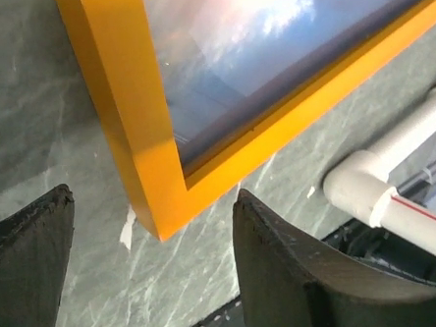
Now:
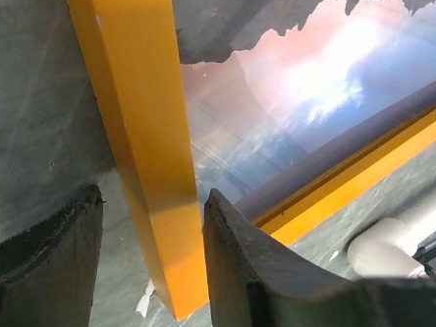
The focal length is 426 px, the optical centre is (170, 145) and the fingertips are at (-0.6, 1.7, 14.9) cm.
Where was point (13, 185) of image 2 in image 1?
out of view
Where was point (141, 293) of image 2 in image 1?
[123, 220]
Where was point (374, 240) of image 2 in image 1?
[347, 170]
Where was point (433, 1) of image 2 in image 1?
out of view
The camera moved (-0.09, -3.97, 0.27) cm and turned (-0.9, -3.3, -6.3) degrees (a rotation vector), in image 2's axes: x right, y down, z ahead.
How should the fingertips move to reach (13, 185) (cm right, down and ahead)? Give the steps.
In image 1: out of view, so can't triangulate
Depth by eye: about 13.1 cm
Right of the camera = (x - centre x) * depth / focal length = (13 - 170) * 13.1 / 426 = -4.8 cm
Down from the camera = (y - centre y) * depth / focal length = (185 - 145) * 13.1 / 426 = 1.2 cm
Offset = (right, down, depth) - fingertips = (-4.8, 1.2, 13.1) - (-0.6, 1.7, 14.9) = (-4.2, -0.5, -1.8) cm
Is that point where the fingertips would close? maybe
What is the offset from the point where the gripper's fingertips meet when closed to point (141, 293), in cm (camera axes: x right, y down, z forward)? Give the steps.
In image 1: (123, 220)
Lens distortion: small
Without the rotation = (123, 220) rotated by (0.9, 3.3, 6.3) degrees = (140, 209)
Parallax in y = 209 - 293 = -84 px
Pixels from centre = 209 - 145 = 64 px
Depth = (focal length * move down - pixels from centre * move ahead) / parallax = (426 * (-3.97) - 64 * 0.27) / (-84) = (-1691.22 - 17.28) / (-84) = -1708.5 / (-84) = 20.3 cm
Right of the camera = (x - centre x) * depth / focal length = (141 - 170) * 20.3 / 426 = -1.4 cm
Down from the camera = (y - centre y) * depth / focal length = (293 - 145) * 20.3 / 426 = 7.1 cm
Offset = (right, down, depth) - fingertips = (-1.4, 7.1, 20.3) - (-0.6, 1.7, 14.9) = (-0.8, 5.4, 5.4) cm
Is that point where the fingertips would close? no
